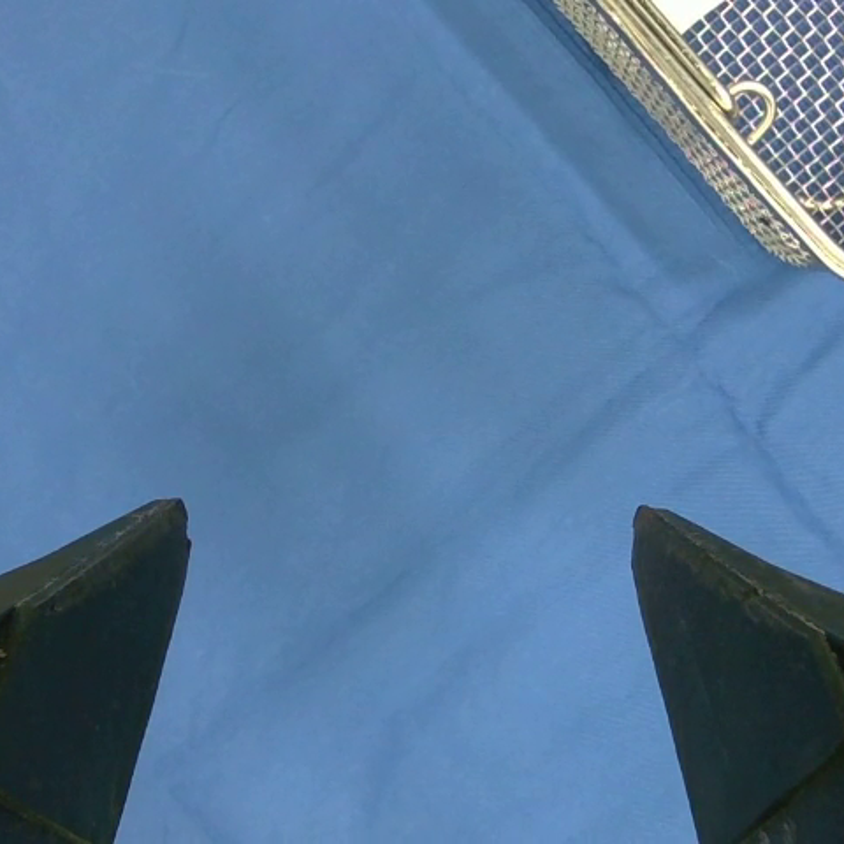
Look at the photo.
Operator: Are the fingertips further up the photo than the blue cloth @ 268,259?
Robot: no
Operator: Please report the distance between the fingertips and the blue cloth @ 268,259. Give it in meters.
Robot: approximately 0.186 metres
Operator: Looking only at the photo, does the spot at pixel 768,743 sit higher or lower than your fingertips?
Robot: lower
